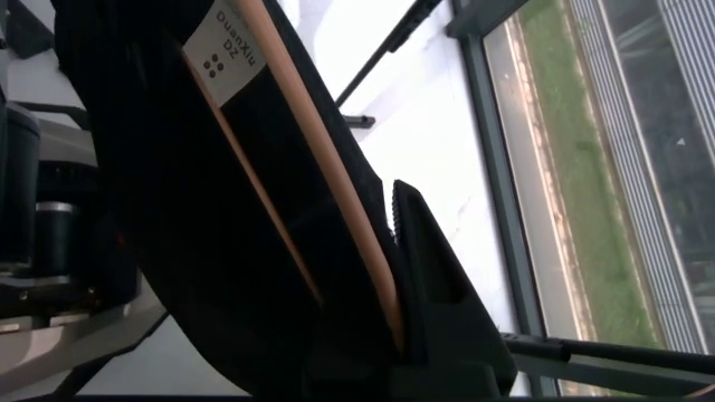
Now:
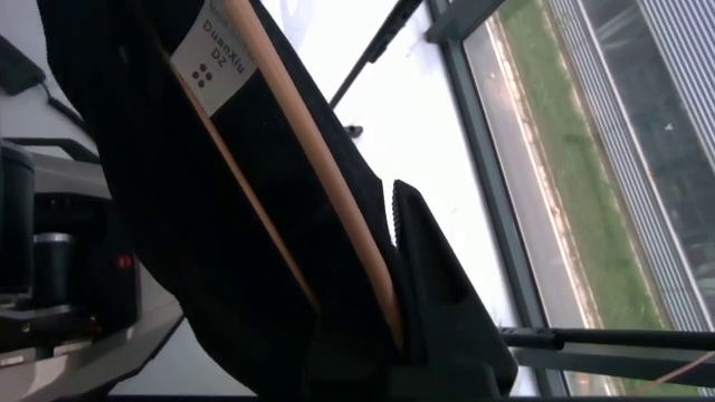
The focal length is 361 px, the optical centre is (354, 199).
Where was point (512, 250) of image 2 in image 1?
[514, 254]
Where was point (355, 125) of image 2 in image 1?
[368, 115]
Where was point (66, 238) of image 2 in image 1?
[69, 208]
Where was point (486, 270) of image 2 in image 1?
[488, 273]
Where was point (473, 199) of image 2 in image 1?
[479, 200]
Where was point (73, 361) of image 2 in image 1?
[69, 332]
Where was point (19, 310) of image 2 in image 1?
[18, 278]
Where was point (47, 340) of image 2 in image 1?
[44, 309]
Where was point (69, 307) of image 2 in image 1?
[68, 278]
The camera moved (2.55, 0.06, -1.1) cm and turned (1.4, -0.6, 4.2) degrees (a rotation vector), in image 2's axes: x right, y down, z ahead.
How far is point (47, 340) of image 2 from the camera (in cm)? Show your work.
Same point in image 1: (44, 309)
Lens distortion: small
Without the rotation = (44, 309) rotated by (-1.4, 0.6, -4.2) degrees = (57, 340)
Shift in x = 57 − 47 = 10 px
Pixels from centre = 57 − 354 = -297 px
Depth = (focal length × move right − pixels from centre × move ahead) / shift = (361 × 2.55 − (-297) × (-1.1)) / 10 = (920.55 − 326.7) / 10 = 593.85 / 10 = 59.4 cm
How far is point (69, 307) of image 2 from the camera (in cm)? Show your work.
Same point in image 1: (68, 278)
Lens distortion: small
Without the rotation = (68, 278) rotated by (-1.4, 0.6, -4.2) degrees = (79, 307)
Shift in x = 79 − 69 = 10 px
Pixels from centre = 79 − 354 = -275 px
Depth = (focal length × move right − pixels from centre × move ahead) / shift = (361 × 2.55 − (-275) × (-1.1)) / 10 = (920.55 − 302.5) / 10 = 618.05 / 10 = 61.8 cm
